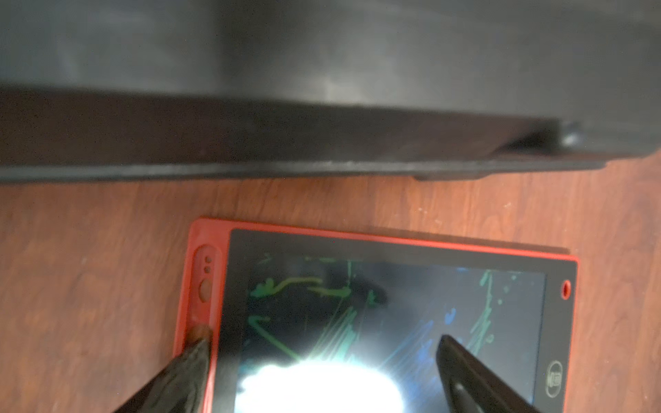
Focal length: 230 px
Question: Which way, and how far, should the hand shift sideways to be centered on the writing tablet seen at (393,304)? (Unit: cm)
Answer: right by 3.3 cm

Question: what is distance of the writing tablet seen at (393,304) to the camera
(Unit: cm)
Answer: 11.3 cm

